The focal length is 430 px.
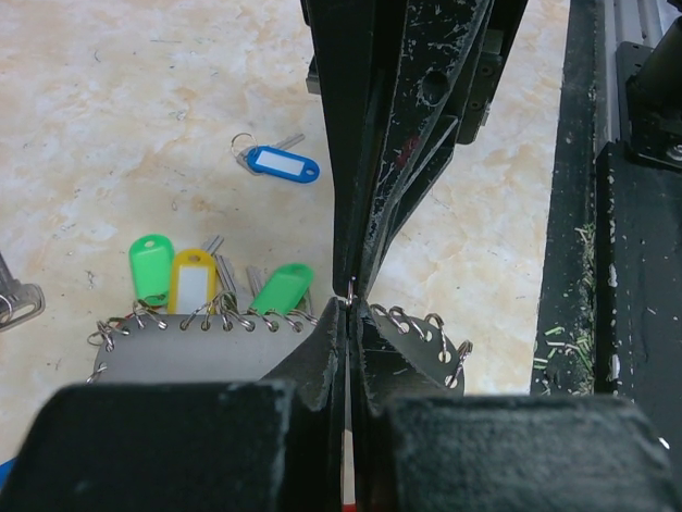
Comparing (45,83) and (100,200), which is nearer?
(100,200)

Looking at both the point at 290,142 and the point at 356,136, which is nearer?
the point at 356,136

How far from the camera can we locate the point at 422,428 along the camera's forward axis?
0.032m

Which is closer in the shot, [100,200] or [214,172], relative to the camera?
[100,200]

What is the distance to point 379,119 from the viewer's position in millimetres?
132

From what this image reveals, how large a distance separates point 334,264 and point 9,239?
0.191 meters

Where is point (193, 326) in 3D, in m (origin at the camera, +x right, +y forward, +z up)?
(-0.059, 0.169, -0.028)

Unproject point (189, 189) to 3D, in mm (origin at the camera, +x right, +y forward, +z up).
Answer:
(-93, 263, 41)

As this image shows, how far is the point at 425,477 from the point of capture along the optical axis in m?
0.030

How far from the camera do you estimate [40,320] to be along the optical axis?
0.668ft

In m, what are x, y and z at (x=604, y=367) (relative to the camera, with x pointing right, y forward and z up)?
(0.144, 0.228, -0.061)

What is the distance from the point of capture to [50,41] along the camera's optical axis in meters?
0.336

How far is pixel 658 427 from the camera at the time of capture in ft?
0.669

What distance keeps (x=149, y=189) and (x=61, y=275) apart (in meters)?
0.070

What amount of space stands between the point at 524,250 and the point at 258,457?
264 millimetres

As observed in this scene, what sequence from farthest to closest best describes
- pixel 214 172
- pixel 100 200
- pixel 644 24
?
pixel 644 24 > pixel 214 172 > pixel 100 200

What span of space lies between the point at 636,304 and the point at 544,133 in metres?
0.161

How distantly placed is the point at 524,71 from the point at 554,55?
5.5 cm

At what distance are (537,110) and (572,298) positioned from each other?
0.590 ft

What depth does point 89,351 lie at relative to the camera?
19.8cm

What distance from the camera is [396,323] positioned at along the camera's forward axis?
5.92 inches

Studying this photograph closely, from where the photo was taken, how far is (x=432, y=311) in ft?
0.758

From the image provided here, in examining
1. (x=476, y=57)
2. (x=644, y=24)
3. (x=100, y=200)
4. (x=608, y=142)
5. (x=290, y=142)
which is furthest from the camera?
(x=644, y=24)
